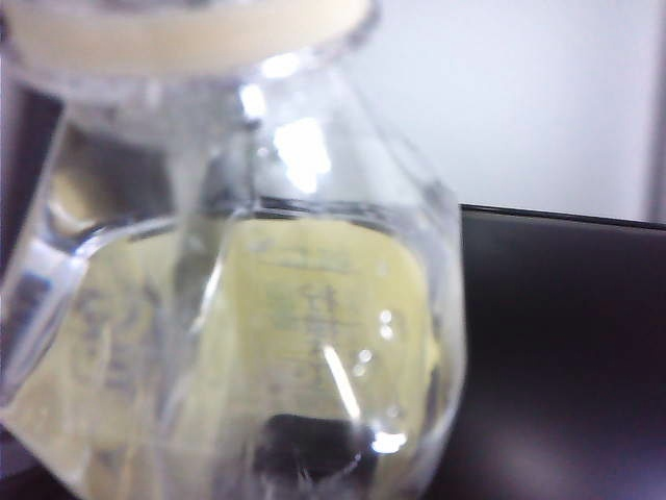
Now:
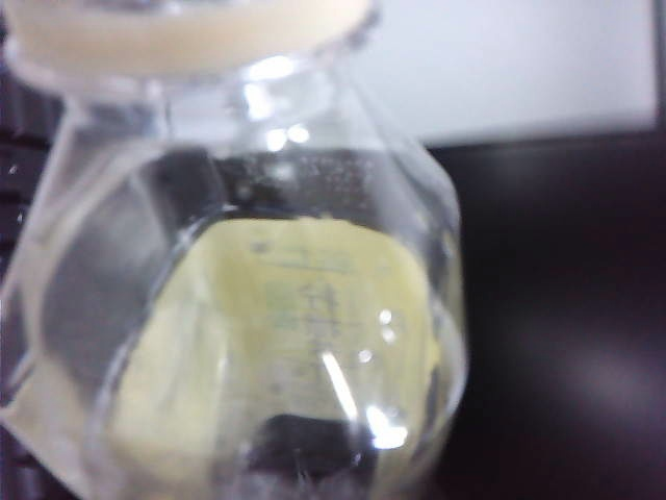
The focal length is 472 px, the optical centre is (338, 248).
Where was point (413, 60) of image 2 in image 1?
[435, 138]
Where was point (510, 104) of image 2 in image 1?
[511, 196]
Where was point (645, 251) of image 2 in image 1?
[618, 346]
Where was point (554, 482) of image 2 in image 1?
out of view
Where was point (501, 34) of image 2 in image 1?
[514, 135]
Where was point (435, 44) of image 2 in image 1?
[457, 129]
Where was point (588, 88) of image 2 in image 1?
[578, 197]
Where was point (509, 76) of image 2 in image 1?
[514, 172]
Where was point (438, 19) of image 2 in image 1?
[464, 109]
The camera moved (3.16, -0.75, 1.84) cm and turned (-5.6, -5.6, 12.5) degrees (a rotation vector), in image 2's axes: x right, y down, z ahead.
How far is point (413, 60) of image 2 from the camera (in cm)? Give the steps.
In image 1: (435, 138)
Lens distortion: small
With the camera's turn undone = (435, 138) rotated by (5.6, 5.6, -12.5) degrees = (455, 60)
Parallax in x = 455 - 413 = 42 px
Pixels from centre = 455 - 338 = 117 px
Depth = (focal length * move right - pixels from centre * move ahead) / parallax = (472 * 3.16 - 117 * 1.84) / 42 = (1491.52 - 215.28) / 42 = 1276.24 / 42 = 30.4 cm
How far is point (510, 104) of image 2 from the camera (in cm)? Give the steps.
In image 1: (511, 196)
Lens distortion: small
With the camera's turn undone = (511, 196) rotated by (5.6, 5.6, -12.5) degrees = (547, 102)
Parallax in x = 547 - 510 = 37 px
Pixels from centre = 547 - 338 = 209 px
Depth = (focal length * move right - pixels from centre * move ahead) / parallax = (472 * 3.16 - 209 * 1.84) / 37 = (1491.52 - 384.56) / 37 = 1106.96 / 37 = 29.9 cm
